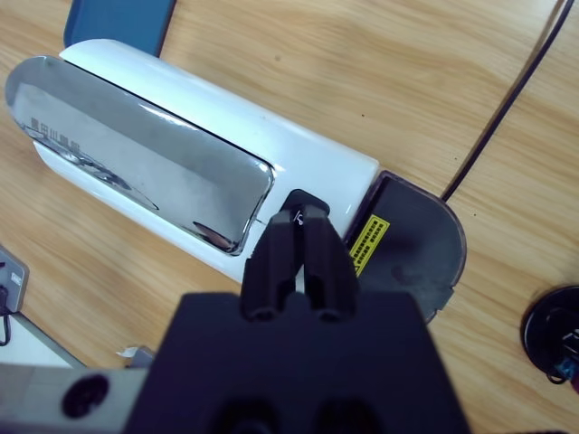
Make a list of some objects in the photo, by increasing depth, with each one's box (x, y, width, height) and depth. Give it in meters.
black round object: [521, 286, 58, 97], 0.291 m
blue plastic tray: [63, 0, 113, 57], 0.358 m
gray plastic device: [0, 245, 29, 68], 0.458 m

